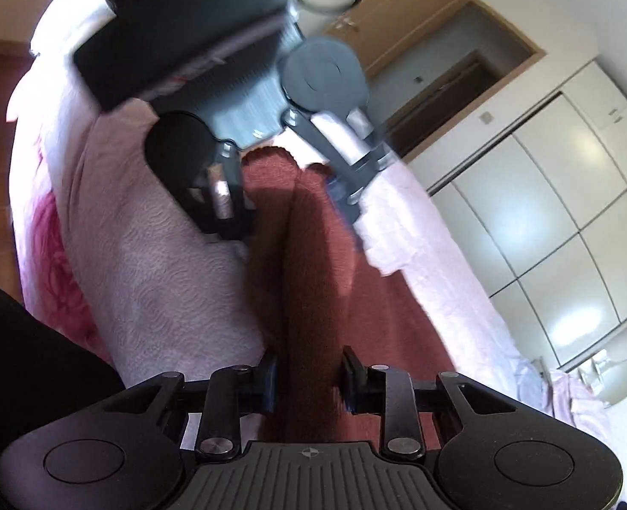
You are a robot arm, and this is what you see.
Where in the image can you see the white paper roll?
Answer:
not found
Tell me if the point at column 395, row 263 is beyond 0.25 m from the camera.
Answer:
yes
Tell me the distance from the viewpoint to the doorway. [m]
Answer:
3.11
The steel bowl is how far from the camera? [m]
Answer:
steel bowl not visible
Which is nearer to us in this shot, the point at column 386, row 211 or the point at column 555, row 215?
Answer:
point at column 386, row 211
